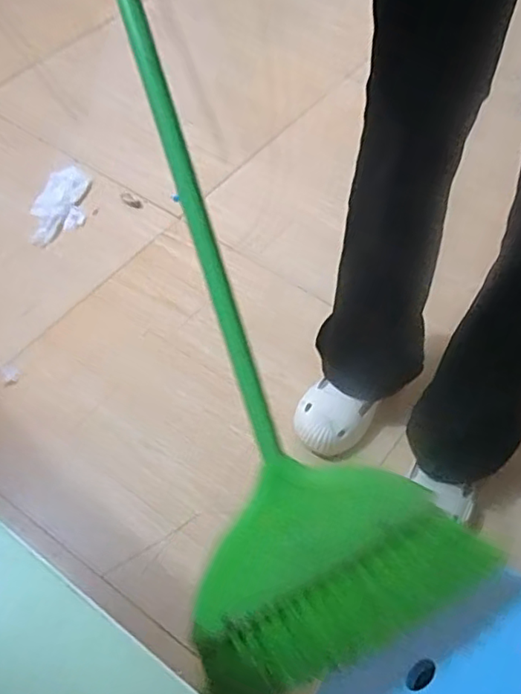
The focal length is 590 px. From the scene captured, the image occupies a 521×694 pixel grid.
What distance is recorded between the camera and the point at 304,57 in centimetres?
217.1

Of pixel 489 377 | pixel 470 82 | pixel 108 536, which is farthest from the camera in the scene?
pixel 108 536

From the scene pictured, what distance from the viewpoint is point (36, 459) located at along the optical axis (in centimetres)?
91.7

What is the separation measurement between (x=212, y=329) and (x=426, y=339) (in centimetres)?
37.4

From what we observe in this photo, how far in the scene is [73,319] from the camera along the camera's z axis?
109.3 cm

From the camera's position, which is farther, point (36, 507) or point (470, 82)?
point (36, 507)

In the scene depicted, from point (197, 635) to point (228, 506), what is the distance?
0.373 meters

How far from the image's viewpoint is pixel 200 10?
2212 millimetres

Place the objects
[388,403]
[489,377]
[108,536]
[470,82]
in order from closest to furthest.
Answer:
[470,82], [489,377], [108,536], [388,403]

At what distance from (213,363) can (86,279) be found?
1.016 feet

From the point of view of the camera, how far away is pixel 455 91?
612mm

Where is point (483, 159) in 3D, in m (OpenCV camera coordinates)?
(0.319, -0.260, 0.888)

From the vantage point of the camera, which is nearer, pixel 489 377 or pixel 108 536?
pixel 489 377

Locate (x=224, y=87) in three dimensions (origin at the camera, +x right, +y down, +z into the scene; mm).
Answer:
(-122, -870, 2213)

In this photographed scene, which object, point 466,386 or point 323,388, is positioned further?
point 323,388

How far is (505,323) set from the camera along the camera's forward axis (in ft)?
2.123

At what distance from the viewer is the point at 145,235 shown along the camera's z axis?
3.931ft

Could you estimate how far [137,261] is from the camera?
1.167 metres

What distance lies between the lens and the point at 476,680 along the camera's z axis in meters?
0.436

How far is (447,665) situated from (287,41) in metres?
2.136

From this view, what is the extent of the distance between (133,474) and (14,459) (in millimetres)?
185

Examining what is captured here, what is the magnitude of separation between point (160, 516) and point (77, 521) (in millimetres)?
120

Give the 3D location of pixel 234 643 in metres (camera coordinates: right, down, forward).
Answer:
(-0.022, 0.245, 0.459)
